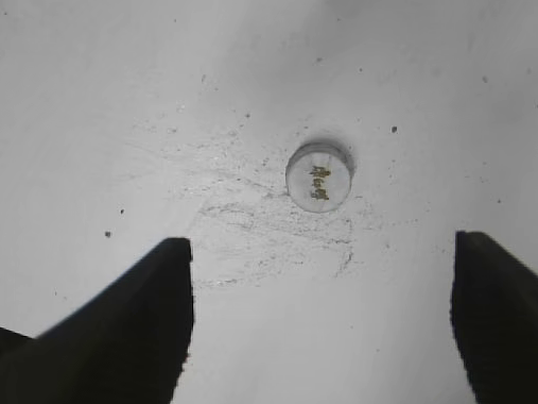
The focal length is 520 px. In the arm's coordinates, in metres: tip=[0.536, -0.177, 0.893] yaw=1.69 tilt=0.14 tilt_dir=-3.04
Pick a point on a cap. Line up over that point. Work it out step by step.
Cap: pixel (319, 174)
Spot straight below the gripper: (321, 158)
Error right in the picture: about -0.001 m
Error up in the picture: about -0.007 m
Picture right, in the arm's axes = (cos(yaw), sin(yaw)) = (cos(1.69), sin(1.69)) = (-0.119, 0.993)
Picture up, in the arm's axes = (-sin(yaw), cos(yaw)) = (-0.993, -0.119)
Move = error right * picture right + error up * picture up = -0.001 * (-0.119, 0.993) + (-0.007) * (-0.993, -0.119) = (0.007, 0.000) m
Goal = tip + move = (0.536, -0.177) + (0.007, 0.000) = (0.543, -0.177) m
Distance to move = sqrt(0.007^2 + 0.000^2) = 0.007 m
Lined up before the move (within 0.02 m)? 0.007 < 0.02, so yes
